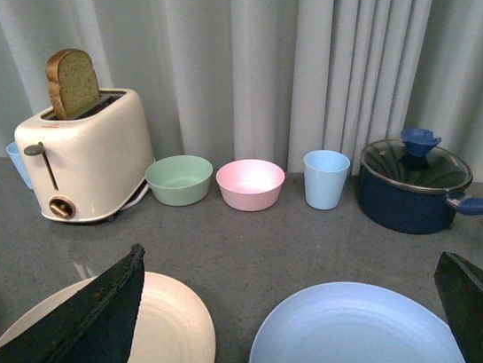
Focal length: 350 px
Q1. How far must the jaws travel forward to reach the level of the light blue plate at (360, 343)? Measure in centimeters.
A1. 16.7 centimeters more.

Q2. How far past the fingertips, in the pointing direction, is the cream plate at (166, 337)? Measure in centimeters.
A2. I'd say 16.6 centimeters.

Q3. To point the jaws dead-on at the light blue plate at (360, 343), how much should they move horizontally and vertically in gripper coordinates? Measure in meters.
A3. The gripper should go 0.102 meters right and 0.271 meters down.

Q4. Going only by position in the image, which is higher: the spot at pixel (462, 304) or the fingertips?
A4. In the image, the fingertips appear higher than the spot at pixel (462, 304).

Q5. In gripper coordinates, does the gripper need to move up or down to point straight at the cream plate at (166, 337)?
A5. To aim directly at the cream plate at (166, 337), the end effector must shift, in its own frame, down.

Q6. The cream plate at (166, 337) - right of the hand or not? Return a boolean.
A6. False

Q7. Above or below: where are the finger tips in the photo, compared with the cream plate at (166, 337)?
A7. The finger tips appear above the cream plate at (166, 337) in the photo.

